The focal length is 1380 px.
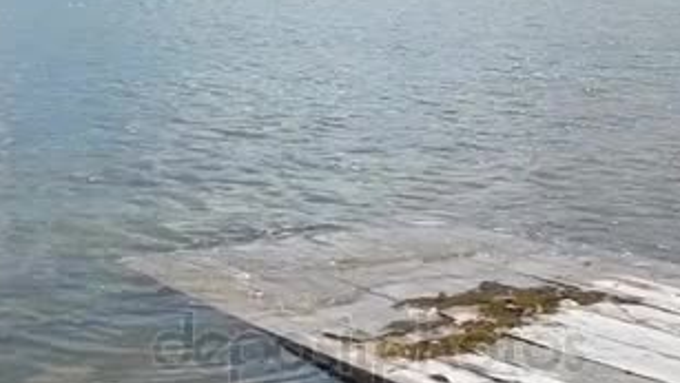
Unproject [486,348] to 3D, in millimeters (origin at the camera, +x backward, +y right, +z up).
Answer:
(-10572, 1125, -1210)

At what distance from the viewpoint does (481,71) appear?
3878cm

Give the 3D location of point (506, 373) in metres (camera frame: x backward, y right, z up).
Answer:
(-10.00, 1.21, -1.32)

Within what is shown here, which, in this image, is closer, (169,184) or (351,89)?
(169,184)

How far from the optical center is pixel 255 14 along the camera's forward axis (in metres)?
68.9

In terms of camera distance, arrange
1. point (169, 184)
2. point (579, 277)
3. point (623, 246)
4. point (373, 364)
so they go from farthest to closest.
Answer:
1. point (169, 184)
2. point (623, 246)
3. point (579, 277)
4. point (373, 364)

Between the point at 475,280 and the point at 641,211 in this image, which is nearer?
the point at 475,280

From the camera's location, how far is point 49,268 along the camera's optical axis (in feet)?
48.2

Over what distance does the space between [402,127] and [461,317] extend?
1537 centimetres

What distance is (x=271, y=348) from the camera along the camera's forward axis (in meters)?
11.4

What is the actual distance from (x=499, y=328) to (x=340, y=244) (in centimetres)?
405

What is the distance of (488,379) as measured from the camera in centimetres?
989

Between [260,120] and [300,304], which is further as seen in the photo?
[260,120]

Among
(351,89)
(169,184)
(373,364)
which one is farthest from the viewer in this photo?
(351,89)

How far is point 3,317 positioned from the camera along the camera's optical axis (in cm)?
1287

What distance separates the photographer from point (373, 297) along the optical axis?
12375mm

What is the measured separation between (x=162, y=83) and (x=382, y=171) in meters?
14.8

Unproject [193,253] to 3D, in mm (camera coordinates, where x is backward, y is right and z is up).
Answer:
(-14874, -1573, -668)

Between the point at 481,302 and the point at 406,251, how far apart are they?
2571 mm

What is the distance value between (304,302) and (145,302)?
5.50 ft

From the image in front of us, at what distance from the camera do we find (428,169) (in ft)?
71.0

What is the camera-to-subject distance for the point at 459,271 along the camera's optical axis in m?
13.3

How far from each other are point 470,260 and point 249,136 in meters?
11.6
